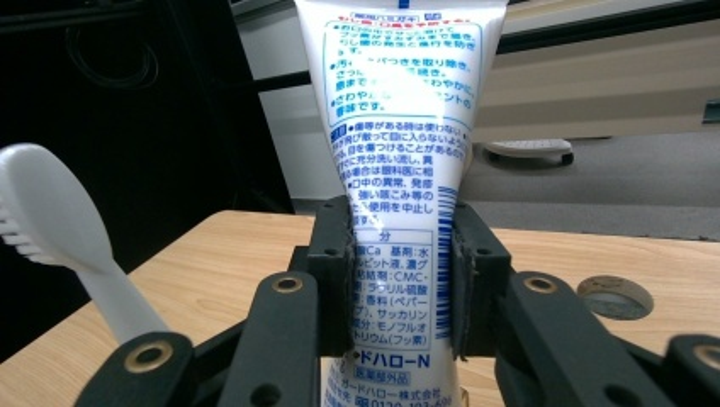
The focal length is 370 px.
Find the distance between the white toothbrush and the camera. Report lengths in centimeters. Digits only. 6.4
